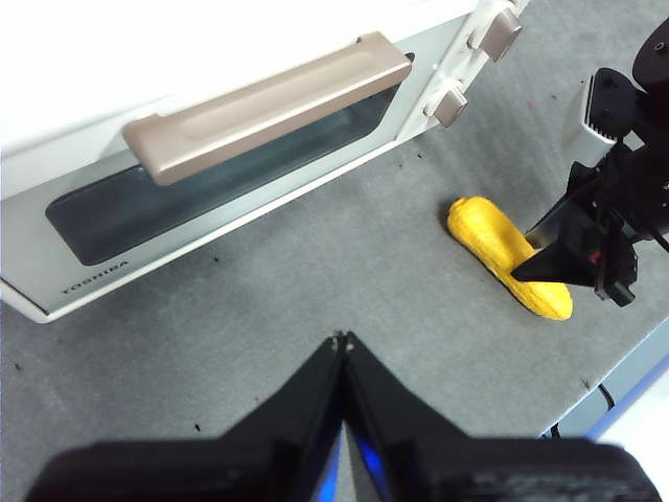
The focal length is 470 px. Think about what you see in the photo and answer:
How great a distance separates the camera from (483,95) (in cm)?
50.7

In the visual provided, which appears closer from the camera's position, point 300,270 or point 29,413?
point 29,413

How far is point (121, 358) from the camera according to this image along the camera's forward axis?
0.33 meters

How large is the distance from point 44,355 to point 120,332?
4.8 centimetres

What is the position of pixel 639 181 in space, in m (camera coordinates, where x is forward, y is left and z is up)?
(0.298, -0.185, 0.044)

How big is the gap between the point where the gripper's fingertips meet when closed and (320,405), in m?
0.04

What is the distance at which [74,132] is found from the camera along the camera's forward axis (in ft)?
0.58

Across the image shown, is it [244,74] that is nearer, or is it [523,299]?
[244,74]

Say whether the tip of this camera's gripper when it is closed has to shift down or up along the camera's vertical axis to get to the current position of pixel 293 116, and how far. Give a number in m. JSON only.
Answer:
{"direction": "up", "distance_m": 0.088}

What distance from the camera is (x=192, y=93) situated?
19.4 cm

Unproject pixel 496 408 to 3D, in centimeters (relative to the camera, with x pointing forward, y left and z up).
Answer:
(38.0, -12.2, -12.5)

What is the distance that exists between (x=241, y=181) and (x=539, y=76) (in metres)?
0.40

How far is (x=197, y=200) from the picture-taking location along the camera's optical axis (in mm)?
286

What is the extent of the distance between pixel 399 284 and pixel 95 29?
0.930 feet

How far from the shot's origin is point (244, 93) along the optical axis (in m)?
0.21

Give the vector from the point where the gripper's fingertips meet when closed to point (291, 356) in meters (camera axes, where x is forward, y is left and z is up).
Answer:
(0.234, 0.040, -0.049)

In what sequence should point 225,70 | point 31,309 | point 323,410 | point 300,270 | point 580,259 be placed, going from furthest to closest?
point 300,270 → point 580,259 → point 31,309 → point 225,70 → point 323,410

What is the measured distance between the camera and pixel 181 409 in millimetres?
326

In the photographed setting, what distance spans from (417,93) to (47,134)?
10.02 inches

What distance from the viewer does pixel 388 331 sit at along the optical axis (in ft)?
1.26

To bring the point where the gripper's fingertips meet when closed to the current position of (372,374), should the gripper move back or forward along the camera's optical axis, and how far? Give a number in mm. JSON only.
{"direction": "back", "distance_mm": 22}

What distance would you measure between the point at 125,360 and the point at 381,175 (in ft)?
0.85

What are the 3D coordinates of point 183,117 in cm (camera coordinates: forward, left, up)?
(19.4, 6.5, 5.5)

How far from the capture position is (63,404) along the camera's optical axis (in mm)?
311

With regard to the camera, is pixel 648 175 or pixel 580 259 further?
pixel 580 259

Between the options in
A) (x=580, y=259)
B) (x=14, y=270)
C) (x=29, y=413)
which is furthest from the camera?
(x=580, y=259)

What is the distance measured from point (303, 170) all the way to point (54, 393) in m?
0.22
